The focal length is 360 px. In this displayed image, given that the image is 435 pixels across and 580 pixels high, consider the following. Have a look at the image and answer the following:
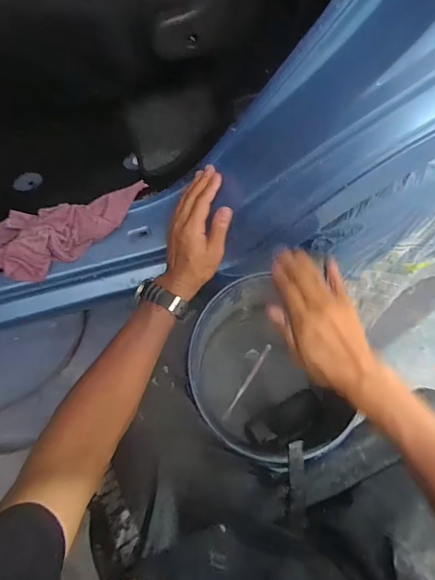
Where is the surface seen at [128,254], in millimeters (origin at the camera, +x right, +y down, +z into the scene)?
(-138, -61, 581)

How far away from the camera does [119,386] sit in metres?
0.445

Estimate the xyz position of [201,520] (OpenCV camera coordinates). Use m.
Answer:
(-0.017, 0.276, 0.504)

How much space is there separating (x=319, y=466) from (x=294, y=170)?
1.337 ft

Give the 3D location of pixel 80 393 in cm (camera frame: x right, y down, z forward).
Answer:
(-14.9, 10.7, 43.3)

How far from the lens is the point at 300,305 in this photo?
0.423 meters

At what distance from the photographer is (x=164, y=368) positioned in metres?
0.565

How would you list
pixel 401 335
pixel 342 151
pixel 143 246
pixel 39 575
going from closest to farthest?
pixel 39 575
pixel 342 151
pixel 143 246
pixel 401 335

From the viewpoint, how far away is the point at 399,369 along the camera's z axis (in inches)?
37.81

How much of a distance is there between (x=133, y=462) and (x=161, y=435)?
0.045m

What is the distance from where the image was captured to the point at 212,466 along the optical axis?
52.9cm

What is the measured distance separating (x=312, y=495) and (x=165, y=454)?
0.209m

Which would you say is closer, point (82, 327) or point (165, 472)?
point (165, 472)

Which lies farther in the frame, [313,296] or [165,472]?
[165,472]

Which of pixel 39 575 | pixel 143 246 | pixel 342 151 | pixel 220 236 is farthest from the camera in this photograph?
pixel 143 246

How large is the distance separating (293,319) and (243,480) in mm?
253

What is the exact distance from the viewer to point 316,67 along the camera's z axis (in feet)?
1.235

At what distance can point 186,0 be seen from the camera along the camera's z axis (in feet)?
1.357

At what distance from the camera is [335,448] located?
1.812 ft

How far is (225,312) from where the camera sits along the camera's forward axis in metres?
0.750

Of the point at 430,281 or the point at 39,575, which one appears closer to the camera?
the point at 39,575

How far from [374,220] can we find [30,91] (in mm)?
660

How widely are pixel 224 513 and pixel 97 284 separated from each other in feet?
1.179
